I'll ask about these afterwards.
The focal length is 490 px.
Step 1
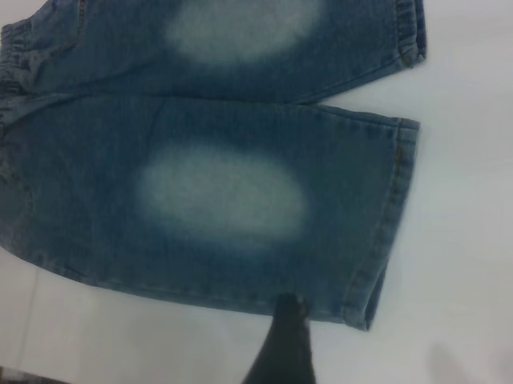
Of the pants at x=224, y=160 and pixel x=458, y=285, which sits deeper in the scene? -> Looks like the pants at x=224, y=160.
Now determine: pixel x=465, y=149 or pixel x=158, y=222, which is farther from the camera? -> I think pixel x=158, y=222.
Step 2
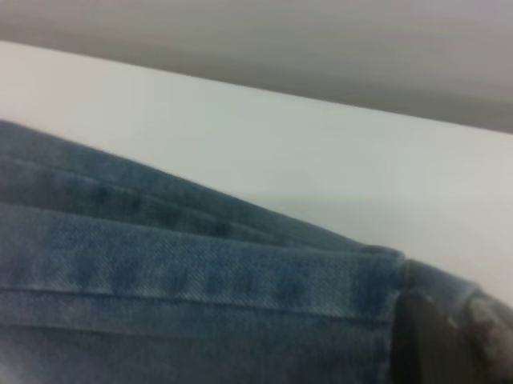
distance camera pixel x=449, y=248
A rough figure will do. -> Somewhere near 26 centimetres.
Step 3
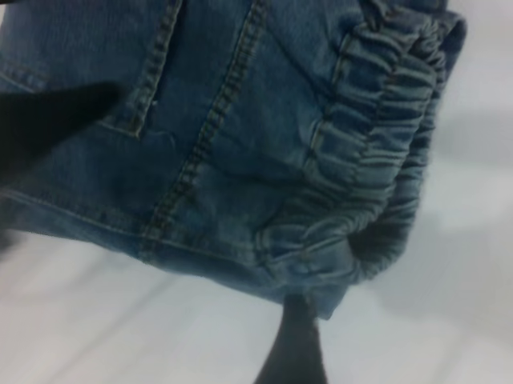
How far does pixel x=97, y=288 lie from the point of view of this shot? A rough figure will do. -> The camera is 34 centimetres from pixel x=97, y=288.
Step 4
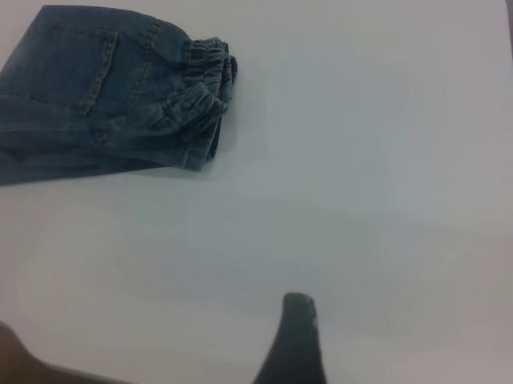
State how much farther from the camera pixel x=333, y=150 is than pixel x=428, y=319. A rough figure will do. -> It's 10 centimetres deeper.
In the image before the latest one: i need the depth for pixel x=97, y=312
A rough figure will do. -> 34 centimetres or so.
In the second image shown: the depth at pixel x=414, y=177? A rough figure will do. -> Roughly 28 centimetres.
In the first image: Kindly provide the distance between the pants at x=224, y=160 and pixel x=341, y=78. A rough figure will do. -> ~14 centimetres
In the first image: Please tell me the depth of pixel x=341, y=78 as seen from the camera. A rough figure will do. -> Around 48 centimetres.
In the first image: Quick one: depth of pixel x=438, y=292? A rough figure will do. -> 39 centimetres.
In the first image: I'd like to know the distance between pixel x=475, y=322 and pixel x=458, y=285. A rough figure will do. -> Looks like 3 centimetres.
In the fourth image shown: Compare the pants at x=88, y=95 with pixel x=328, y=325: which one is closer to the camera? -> Pixel x=328, y=325, by the look of it.
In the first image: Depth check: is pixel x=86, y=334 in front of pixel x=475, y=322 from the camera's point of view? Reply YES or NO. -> NO.
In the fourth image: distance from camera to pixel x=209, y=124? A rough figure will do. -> 47 centimetres or so.
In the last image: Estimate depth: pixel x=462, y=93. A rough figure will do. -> Estimated at 57 centimetres.
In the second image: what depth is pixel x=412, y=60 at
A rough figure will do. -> I'd say 34 centimetres.
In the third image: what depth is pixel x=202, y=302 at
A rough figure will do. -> Looks like 32 centimetres.
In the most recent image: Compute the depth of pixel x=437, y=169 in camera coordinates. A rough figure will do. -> About 51 centimetres.
